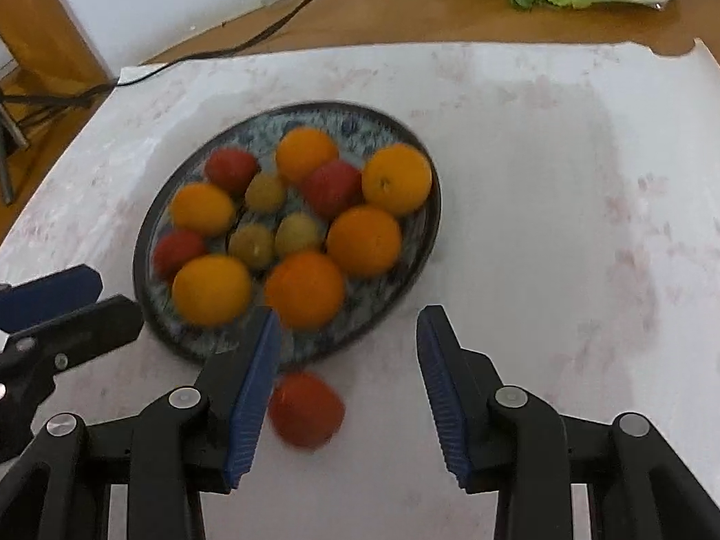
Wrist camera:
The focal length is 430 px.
Q1. Poking the orange at (363, 238) so it drifts toward the red apple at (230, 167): left or right side, as the camera sees it? Format: JSON
A1. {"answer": "right"}

Q2. Would the red apple be in the half of this photo touching the neighbouring image if the neighbour went on the right? Format: JSON
A2. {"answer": "no"}

Q3. If you swept your eyes up from the bottom edge of the picture, which of the red apple or the red fruit at (306, 409) would you come to first? Format: JSON
A3. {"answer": "the red fruit"}

